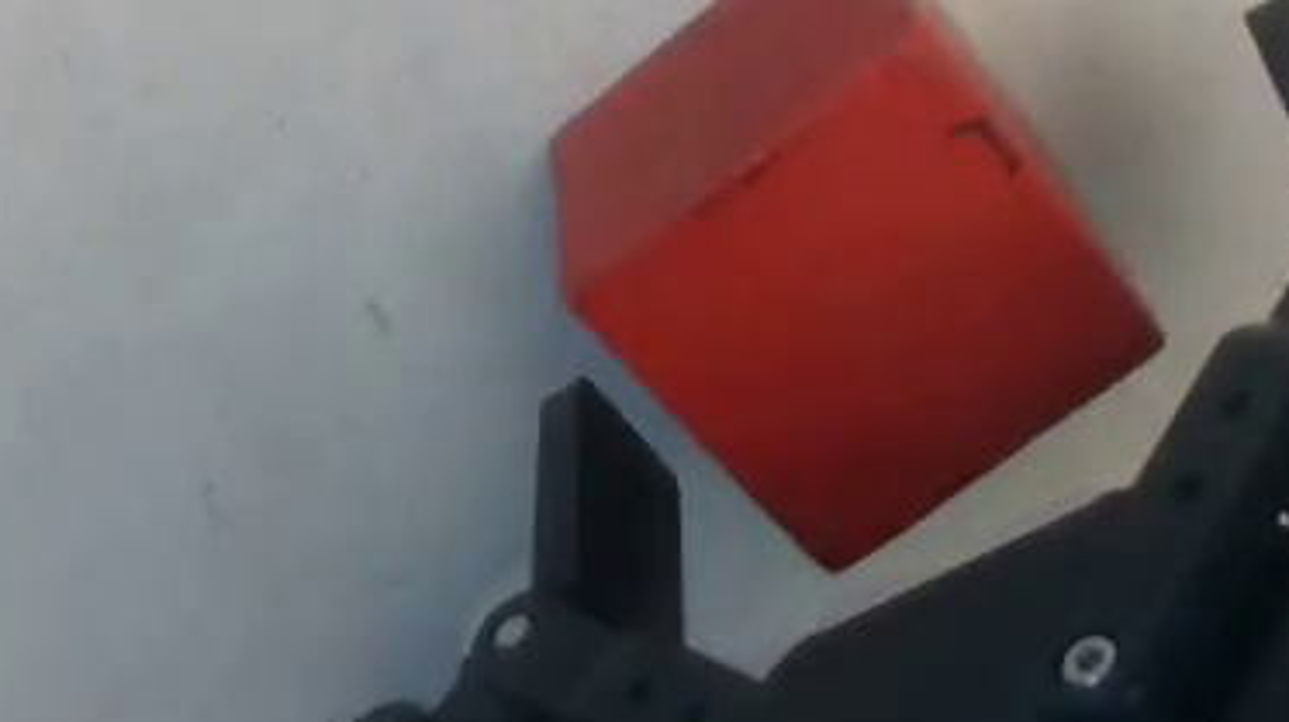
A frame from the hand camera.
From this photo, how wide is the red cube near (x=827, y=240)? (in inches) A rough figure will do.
2 inches.
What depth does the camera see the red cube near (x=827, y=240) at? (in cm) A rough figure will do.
22 centimeters.
